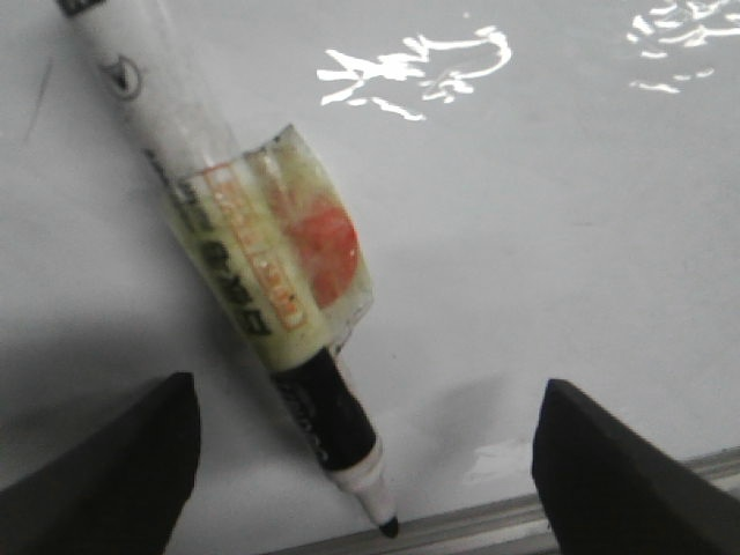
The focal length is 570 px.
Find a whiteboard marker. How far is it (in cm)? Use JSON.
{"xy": [260, 222], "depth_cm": 10.2}
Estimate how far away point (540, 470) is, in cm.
11.2
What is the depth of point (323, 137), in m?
0.121
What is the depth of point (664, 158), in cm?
13.7
